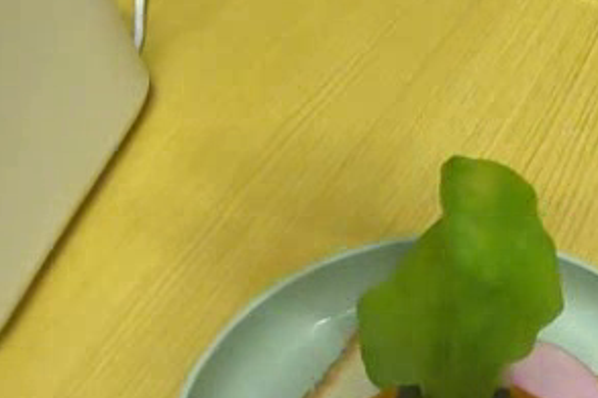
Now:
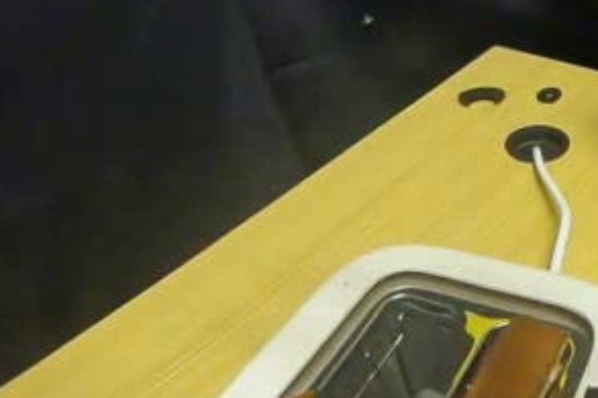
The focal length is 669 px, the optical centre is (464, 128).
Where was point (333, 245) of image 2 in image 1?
out of view
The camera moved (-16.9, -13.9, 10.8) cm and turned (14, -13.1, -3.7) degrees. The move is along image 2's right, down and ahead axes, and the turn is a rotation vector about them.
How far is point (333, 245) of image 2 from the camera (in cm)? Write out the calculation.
In image 1: out of view, so can't triangulate
Depth ~ 48.9 cm
